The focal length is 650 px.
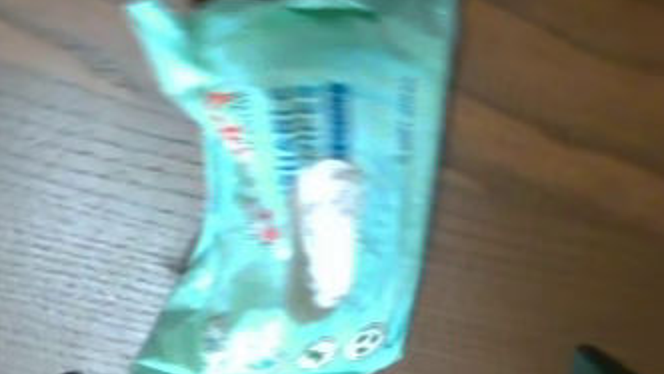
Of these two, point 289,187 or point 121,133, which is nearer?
point 289,187

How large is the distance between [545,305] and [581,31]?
0.087 meters

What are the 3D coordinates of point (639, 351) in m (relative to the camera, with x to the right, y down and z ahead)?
(0.101, 0.054, 0.217)

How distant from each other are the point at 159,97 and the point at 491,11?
3.57 inches

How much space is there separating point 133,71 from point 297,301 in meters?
0.074

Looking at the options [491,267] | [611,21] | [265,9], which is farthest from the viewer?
[491,267]

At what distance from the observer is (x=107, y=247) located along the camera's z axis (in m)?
0.194

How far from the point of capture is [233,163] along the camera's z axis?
152 millimetres

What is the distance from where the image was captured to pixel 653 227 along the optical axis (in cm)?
19.7

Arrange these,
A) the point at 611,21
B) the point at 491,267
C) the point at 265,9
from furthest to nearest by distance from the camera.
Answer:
the point at 491,267 > the point at 611,21 > the point at 265,9

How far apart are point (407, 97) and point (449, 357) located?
0.336ft

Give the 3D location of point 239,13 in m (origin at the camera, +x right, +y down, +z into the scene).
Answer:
(-0.020, -0.038, 0.141)

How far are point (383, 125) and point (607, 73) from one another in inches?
2.77

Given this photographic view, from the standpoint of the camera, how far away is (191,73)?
0.142m

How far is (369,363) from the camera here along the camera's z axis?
0.181 m

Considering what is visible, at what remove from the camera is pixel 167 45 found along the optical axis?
0.142 meters

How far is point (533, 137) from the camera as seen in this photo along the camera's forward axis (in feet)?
0.602

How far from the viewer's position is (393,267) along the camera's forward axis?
168mm

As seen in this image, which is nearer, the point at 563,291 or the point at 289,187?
the point at 289,187

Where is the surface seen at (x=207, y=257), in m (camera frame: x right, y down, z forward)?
(-0.034, 0.019, 0.177)

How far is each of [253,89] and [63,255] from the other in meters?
0.094

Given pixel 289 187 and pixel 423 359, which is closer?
pixel 289 187

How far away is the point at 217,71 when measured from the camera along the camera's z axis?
0.140m
